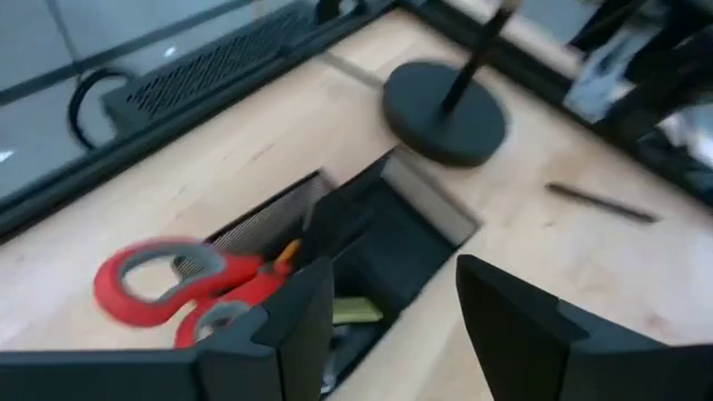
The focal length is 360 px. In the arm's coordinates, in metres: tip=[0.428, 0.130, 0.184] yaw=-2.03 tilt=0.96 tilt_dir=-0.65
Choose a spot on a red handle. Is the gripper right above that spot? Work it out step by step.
Red handle: at (234, 269)
Spot straight below the gripper: (305, 370)
Offset right in the image ~ -0.054 m
Offset up in the image ~ 0.035 m
Image right, in the arm's axes = (cos(yaw), sin(yaw)) = (cos(-2.03), sin(-2.03)) = (-0.443, -0.896)
Image up, in the arm's axes = (-sin(yaw), cos(yaw)) = (0.896, -0.443)
Move = offset right * image right + offset up * image up = -0.054 * (-0.443, -0.896) + 0.035 * (0.896, -0.443) = (0.055, 0.033) m
Goal = tip + move = (0.428, 0.130) + (0.055, 0.033) = (0.483, 0.163) m
Distance to move = sqrt(0.055**2 + 0.033**2) = 0.064 m
Lined up (within 0.02 m)? 0.064 >= 0.02, so no
